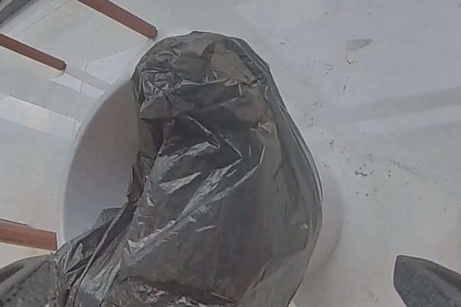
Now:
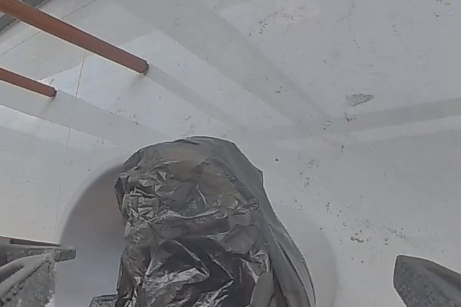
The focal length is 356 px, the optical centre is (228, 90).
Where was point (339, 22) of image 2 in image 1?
out of view
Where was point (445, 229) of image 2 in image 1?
[447, 158]
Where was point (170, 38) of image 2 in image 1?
[178, 5]
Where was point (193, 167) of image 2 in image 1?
[206, 45]
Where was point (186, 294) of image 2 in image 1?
[197, 167]
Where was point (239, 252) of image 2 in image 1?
[249, 121]
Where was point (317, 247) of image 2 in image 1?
[322, 184]
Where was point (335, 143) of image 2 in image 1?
[338, 85]
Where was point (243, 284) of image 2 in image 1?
[252, 155]
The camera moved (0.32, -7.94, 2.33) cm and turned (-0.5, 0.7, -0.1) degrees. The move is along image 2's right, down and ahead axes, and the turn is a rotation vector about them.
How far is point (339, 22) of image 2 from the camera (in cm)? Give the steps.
Match in image 1: out of view, so can't triangulate
Depth ~ 51.1 cm
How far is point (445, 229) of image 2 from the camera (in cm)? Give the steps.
Match in image 1: (447, 158)
Lens distortion: too large to triangulate
Depth ~ 34.2 cm
